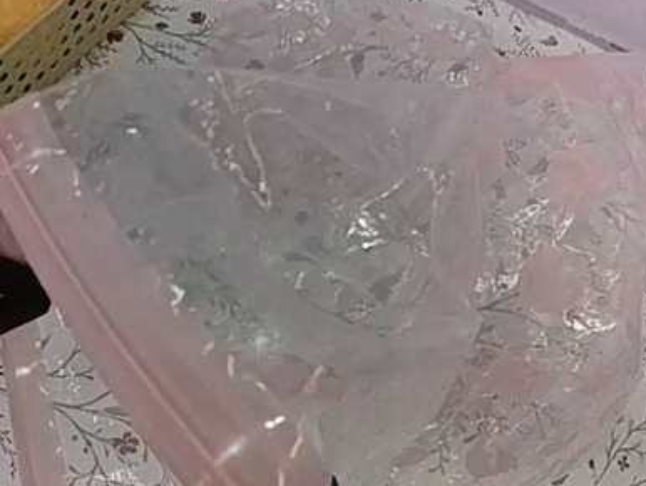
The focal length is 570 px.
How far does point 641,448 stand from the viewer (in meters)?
0.396

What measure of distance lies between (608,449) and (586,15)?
0.461 metres

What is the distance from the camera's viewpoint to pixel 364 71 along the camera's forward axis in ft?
1.560

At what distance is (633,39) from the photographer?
0.572m

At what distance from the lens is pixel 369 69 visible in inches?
18.80

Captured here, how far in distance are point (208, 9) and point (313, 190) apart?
19.7 cm

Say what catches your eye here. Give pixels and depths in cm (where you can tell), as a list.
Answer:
- zipper [129,339]
- zip-top bag [379,188]
- pale green basket [79,22]: 39.0 cm

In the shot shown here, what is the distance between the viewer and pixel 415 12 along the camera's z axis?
0.517 m

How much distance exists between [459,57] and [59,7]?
35.1 centimetres

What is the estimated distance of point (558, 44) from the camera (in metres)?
0.546

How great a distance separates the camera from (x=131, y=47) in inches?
17.41

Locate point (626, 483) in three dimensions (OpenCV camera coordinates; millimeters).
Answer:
(240, 193, 383)

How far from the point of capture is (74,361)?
344mm

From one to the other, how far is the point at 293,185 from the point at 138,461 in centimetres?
22.8

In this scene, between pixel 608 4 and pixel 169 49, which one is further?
pixel 608 4

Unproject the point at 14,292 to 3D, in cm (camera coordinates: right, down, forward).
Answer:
(-9.7, 1.7, 16.3)

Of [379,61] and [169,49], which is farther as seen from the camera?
[379,61]
